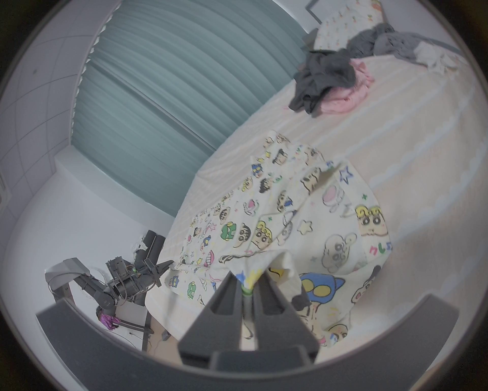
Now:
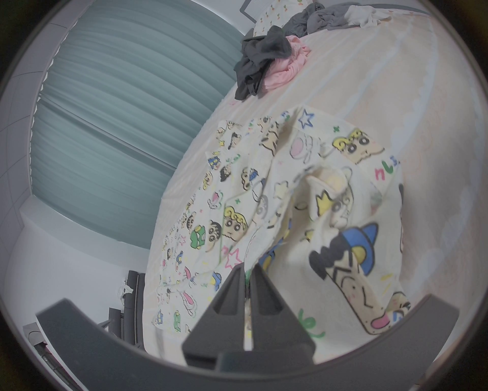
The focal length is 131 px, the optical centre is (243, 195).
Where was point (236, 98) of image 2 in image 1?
[290, 107]
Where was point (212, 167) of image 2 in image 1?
[254, 173]
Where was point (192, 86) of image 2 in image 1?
[247, 74]
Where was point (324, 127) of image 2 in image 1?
[356, 190]
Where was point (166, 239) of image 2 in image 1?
[195, 218]
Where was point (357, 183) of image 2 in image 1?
[354, 249]
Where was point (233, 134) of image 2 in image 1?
[280, 151]
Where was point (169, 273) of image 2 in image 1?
[193, 249]
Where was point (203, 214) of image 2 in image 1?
[237, 214]
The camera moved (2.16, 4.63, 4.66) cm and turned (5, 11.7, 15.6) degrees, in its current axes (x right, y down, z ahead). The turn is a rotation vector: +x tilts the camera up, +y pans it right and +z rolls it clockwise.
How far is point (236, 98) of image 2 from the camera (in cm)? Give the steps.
In image 1: (290, 107)
Lens distortion: too large to triangulate
Depth: about 41.8 cm
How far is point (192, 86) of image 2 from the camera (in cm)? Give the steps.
In image 1: (247, 74)
Lens distortion: too large to triangulate
Depth: about 103.4 cm
